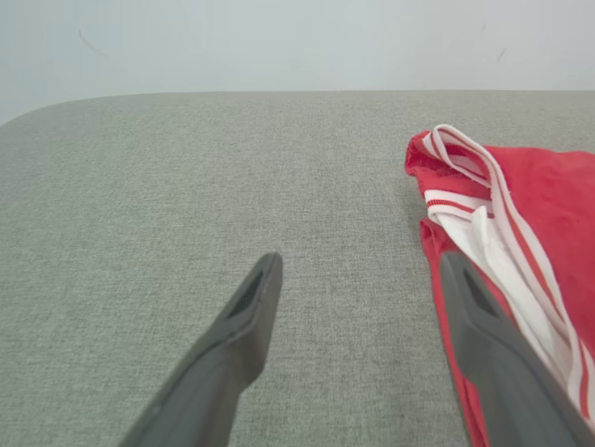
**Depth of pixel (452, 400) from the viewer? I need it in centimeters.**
Along the camera's viewing axis, pixel (452, 400) is 14.5 cm out.

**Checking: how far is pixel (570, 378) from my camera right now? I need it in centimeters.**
Pixel (570, 378) lies at roughly 11.8 cm from the camera.

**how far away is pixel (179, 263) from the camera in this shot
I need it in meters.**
Along the camera's viewing axis, pixel (179, 263) is 0.218 m out.

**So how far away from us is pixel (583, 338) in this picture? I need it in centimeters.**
Along the camera's viewing axis, pixel (583, 338) is 13.0 cm out.

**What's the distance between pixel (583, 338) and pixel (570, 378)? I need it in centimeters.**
In the real scene, pixel (583, 338) and pixel (570, 378) are separated by 2.1 cm, point to point.

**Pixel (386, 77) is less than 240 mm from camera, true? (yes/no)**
No

